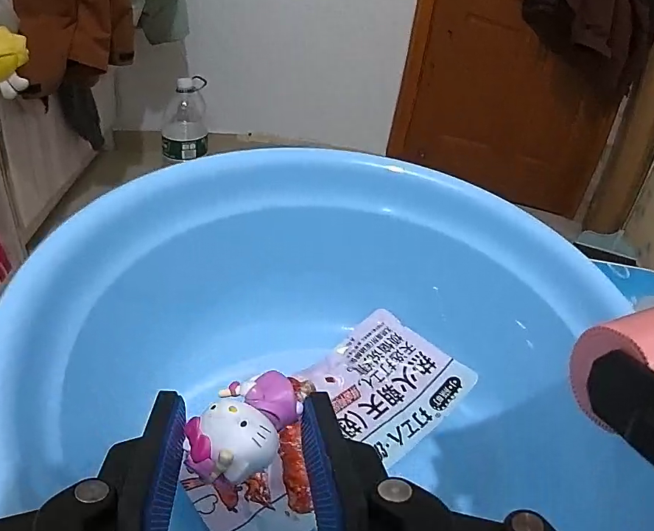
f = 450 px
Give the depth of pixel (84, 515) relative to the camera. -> 5.9 cm.
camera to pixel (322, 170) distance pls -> 22.0 cm.
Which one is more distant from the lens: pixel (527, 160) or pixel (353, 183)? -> Pixel (527, 160).
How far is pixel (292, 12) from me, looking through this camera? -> 122.2 cm.
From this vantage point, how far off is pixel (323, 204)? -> 22.4 cm.
